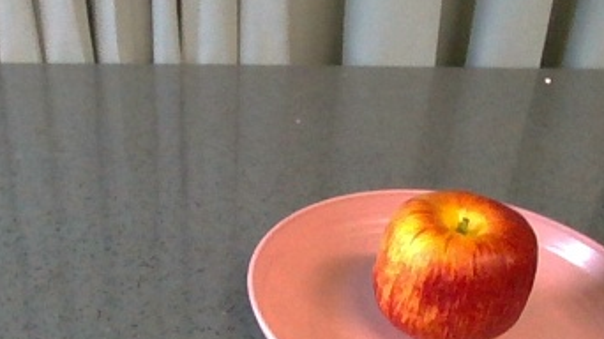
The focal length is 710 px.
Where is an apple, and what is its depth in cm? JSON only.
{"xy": [456, 262], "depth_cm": 29.4}
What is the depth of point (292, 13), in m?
0.717
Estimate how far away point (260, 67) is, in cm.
73.3
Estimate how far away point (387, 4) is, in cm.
70.1
